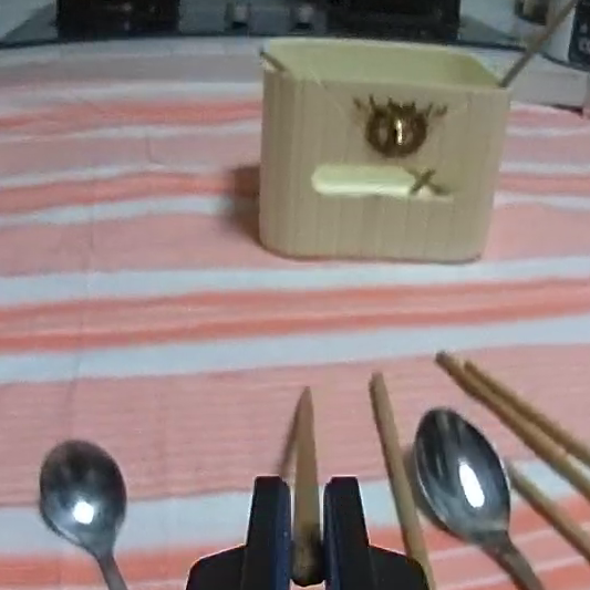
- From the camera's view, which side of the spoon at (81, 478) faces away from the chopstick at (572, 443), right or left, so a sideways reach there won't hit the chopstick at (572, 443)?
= left
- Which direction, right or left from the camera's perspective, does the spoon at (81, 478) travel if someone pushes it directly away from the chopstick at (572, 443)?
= left
